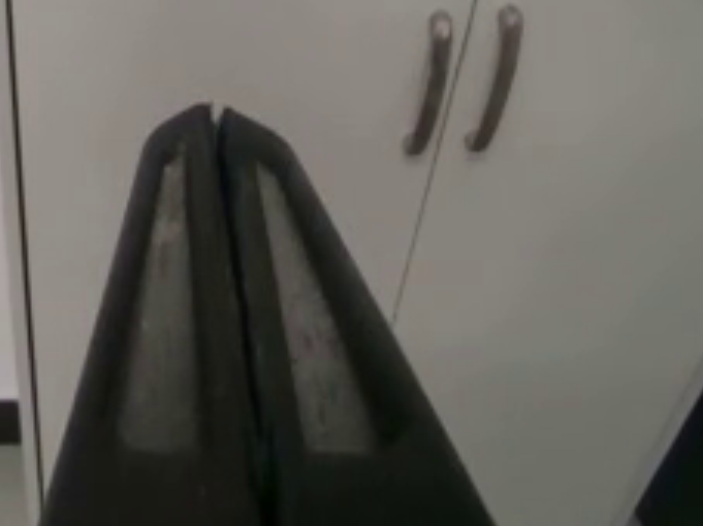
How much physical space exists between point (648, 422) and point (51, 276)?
47.8 centimetres

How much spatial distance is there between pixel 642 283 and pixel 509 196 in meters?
0.14

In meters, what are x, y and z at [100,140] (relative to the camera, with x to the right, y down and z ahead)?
(-0.130, -0.063, 0.510)

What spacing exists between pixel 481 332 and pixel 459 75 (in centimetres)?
21.4

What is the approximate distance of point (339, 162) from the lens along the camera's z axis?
0.57 m

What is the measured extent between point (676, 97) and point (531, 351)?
0.684 ft

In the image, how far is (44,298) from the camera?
0.57m

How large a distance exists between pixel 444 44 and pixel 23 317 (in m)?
0.28

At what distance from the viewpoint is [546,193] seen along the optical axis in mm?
633

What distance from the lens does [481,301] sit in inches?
27.04

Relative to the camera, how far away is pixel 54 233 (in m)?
0.54

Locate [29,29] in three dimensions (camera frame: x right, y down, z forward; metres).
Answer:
(-0.151, -0.110, 0.453)

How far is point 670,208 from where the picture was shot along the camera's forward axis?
667 millimetres

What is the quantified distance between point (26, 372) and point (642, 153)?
389 mm

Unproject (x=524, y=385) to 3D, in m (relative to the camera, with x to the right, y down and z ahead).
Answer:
(0.116, 0.085, 0.763)

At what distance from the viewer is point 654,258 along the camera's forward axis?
696 millimetres

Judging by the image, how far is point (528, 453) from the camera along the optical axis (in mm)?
824

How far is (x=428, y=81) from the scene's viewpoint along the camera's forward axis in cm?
54.3
